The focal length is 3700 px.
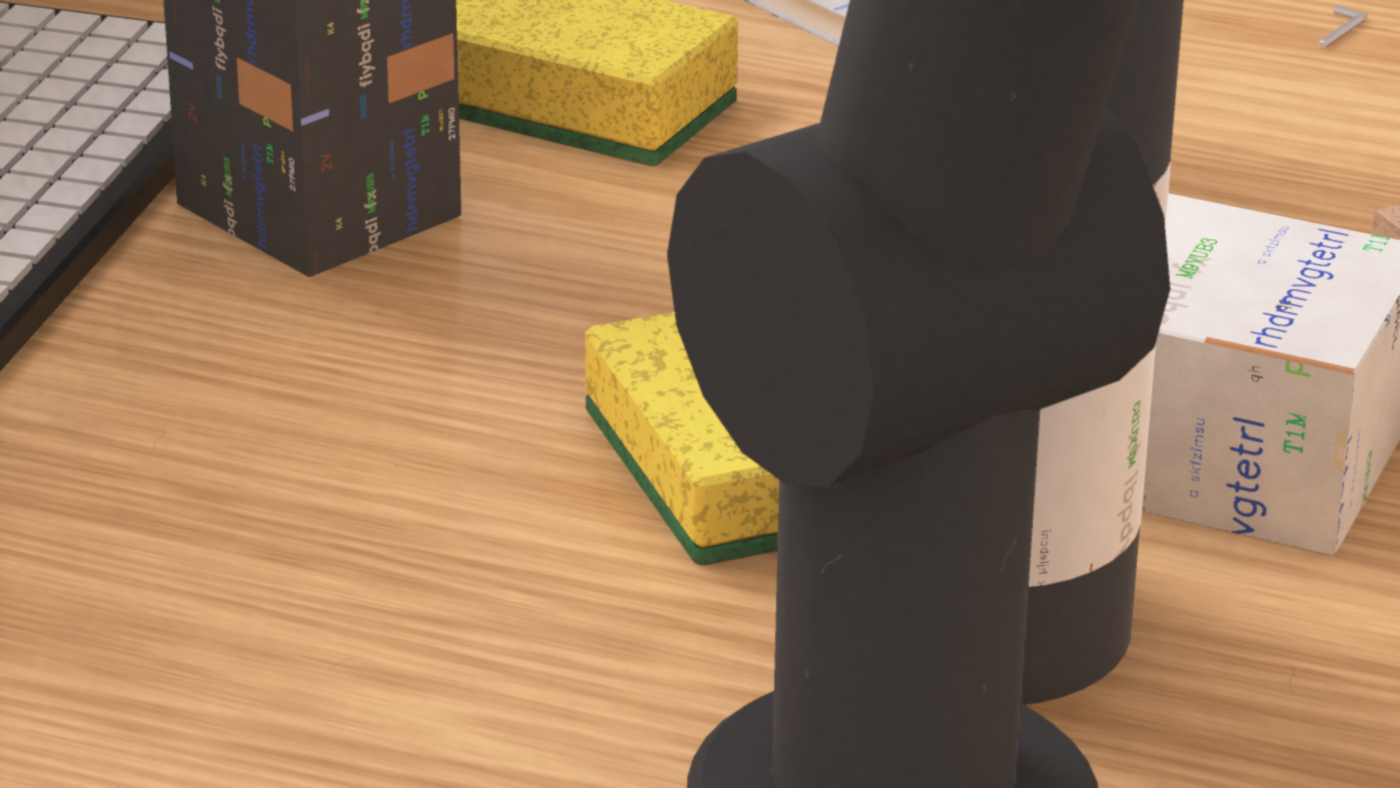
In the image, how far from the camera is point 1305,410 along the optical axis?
109.4cm

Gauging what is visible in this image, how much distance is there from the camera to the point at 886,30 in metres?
0.809

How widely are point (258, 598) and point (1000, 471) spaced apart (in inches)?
11.48

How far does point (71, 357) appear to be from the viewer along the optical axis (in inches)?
47.68

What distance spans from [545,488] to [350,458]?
2.52 inches

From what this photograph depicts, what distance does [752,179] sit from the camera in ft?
2.776

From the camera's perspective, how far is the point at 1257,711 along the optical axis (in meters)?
1.043

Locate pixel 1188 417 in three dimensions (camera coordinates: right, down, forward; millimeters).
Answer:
(147, 7, 1112)

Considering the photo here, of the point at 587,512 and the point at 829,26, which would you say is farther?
the point at 829,26

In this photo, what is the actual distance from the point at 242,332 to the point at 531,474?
13.3 centimetres

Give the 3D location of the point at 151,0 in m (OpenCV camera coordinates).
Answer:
(-0.216, -0.155, 1.459)

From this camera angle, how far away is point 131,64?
53.96 inches

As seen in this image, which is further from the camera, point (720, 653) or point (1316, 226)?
point (1316, 226)

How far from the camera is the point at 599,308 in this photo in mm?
1244

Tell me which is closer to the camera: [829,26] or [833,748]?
[833,748]

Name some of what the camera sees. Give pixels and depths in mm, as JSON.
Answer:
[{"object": "sponge", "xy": [597, 72], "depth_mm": 1329}]

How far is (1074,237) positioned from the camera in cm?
85.4

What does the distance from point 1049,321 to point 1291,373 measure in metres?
0.254
